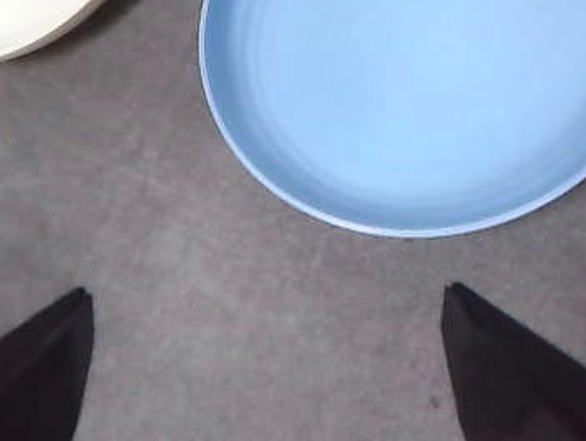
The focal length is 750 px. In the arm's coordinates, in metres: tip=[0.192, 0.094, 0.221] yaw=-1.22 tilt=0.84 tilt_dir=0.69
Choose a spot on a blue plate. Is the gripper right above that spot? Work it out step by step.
Blue plate: at (437, 19)
Spot straight below the gripper: (441, 402)
Gap right in the picture ≈ 0.014 m
Gap up in the picture ≈ 0.163 m
Picture right, in the arm's axes = (cos(yaw), sin(yaw)) = (cos(-1.22), sin(-1.22)) = (0.344, -0.939)
Picture up, in the arm's axes = (-sin(yaw), cos(yaw)) = (0.939, 0.344)
Move = gap right × picture right + gap up × picture up = 0.014 × (0.344, -0.939) + 0.163 × (0.939, 0.344) = (0.158, 0.043) m
New position = tip + move = (0.192, 0.094) + (0.158, 0.043) = (0.350, 0.137) m
Distance to move = √(0.158² + 0.043²) = 0.164 m
Lined up (within 0.02 m)? 0.164 ≥ 0.02, so no
